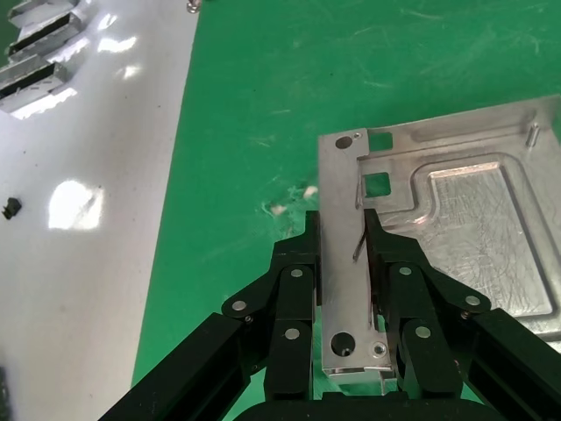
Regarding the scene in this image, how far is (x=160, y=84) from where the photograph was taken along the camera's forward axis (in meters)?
0.454

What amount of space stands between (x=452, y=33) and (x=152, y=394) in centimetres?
22.9

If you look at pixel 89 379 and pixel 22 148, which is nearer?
pixel 89 379

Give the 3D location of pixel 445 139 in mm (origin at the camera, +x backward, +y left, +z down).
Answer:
(-179, -80, -34)

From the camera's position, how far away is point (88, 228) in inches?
16.85

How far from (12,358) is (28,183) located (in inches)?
8.17

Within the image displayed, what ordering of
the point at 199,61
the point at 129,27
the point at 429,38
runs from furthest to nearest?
the point at 129,27 > the point at 199,61 > the point at 429,38

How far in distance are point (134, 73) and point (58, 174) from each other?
0.153 meters

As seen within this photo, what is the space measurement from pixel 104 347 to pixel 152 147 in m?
0.206

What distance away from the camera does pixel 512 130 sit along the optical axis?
0.169 metres

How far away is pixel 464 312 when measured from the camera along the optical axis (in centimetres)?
9.7

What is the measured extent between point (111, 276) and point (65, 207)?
12.1 cm

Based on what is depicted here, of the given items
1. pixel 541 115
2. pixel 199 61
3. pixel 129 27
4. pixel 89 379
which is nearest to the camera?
pixel 541 115

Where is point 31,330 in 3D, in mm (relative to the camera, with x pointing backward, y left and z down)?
(-418, 258, 125)

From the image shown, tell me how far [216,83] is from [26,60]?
43.4cm

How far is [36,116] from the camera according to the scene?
542mm

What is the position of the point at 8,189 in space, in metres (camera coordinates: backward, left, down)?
(-0.517, 0.345, -0.026)

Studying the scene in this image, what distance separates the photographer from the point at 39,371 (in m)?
0.397

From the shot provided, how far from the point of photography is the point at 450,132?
0.177 m

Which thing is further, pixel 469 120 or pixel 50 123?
pixel 50 123

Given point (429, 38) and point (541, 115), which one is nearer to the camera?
point (541, 115)

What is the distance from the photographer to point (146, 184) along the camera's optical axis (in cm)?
41.1

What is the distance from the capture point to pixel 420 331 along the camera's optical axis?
0.296ft
